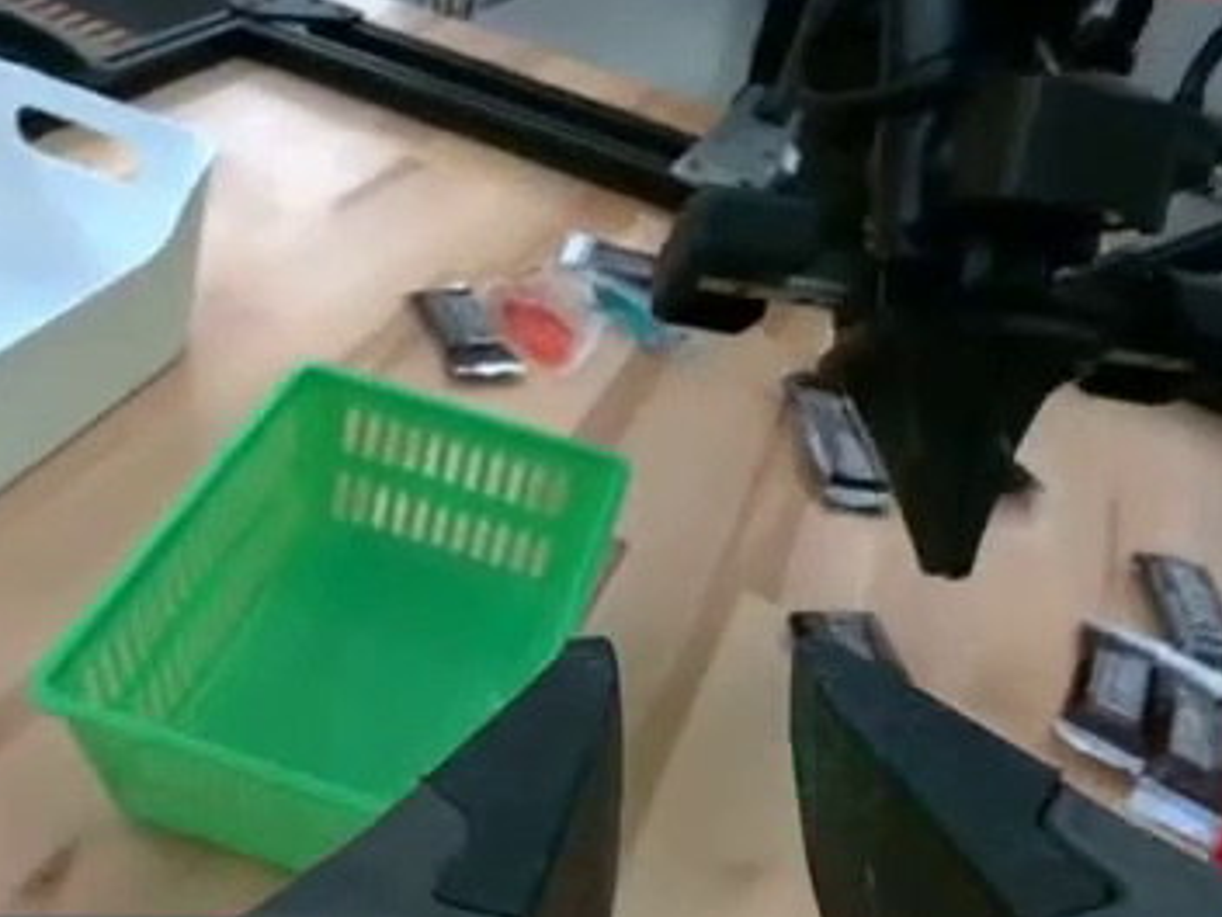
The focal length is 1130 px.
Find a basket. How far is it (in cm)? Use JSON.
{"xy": [345, 599], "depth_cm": 36.2}
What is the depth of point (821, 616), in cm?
40.4
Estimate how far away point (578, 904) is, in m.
0.07
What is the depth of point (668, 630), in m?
0.39
